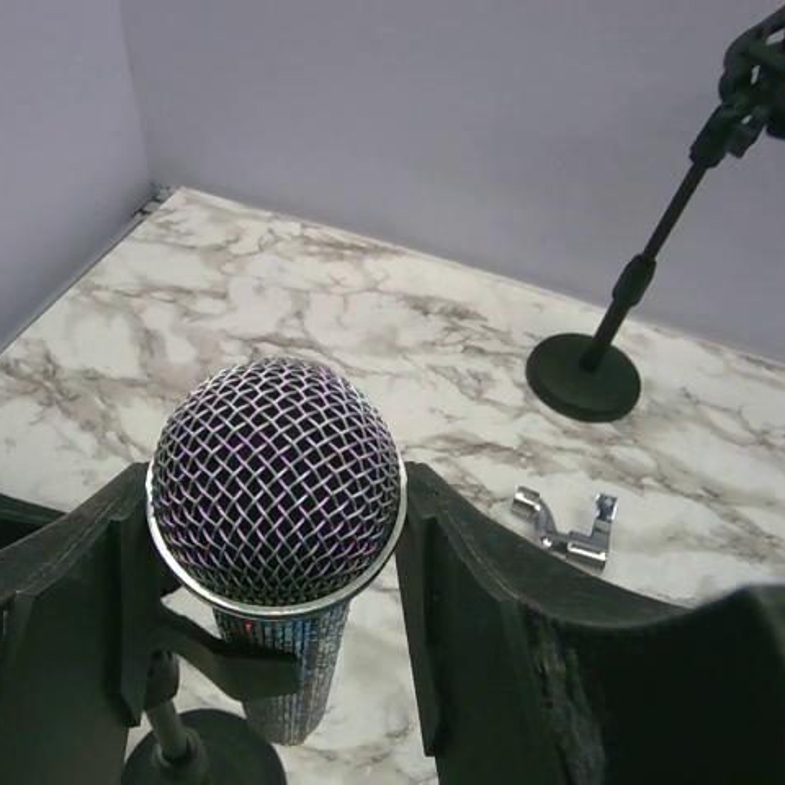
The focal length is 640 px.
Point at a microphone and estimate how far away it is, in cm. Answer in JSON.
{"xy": [277, 483], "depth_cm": 10.7}
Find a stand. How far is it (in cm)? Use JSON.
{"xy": [578, 375], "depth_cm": 62.8}
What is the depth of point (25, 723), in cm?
7.1
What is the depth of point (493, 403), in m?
0.62
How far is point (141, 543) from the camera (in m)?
0.12
